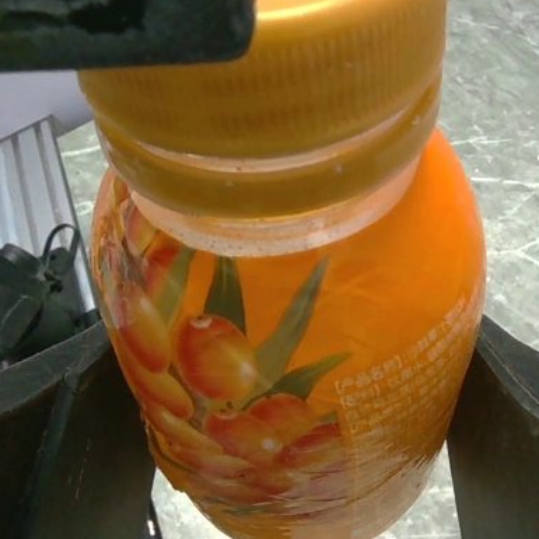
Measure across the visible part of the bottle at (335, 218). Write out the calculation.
Physical size ≈ 5.6 cm
Edges: (92, 250), (473, 200)
Size in the image = sqrt((473 - 92)^2 + (250 - 200)^2) = 384 px
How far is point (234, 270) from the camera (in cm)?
7.2
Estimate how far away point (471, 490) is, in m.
0.111
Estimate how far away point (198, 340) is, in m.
0.076
